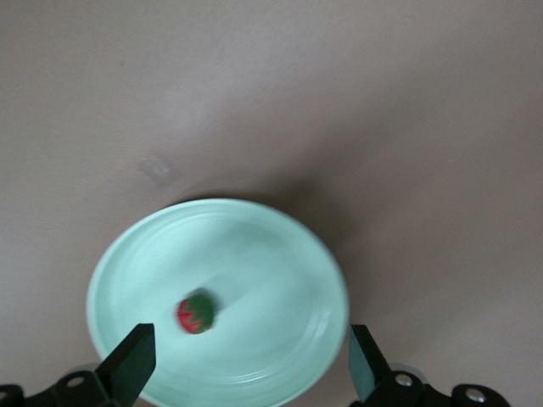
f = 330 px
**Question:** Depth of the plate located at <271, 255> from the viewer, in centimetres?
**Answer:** about 26.1 cm

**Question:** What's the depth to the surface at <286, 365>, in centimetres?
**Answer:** about 28.5 cm

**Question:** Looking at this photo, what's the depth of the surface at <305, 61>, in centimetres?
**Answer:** about 22.8 cm

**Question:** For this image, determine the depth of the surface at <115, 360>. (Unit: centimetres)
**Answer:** about 11.6 cm

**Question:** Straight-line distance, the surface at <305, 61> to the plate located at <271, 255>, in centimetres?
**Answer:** about 14.5 cm

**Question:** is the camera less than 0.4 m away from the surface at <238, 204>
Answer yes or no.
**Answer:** yes

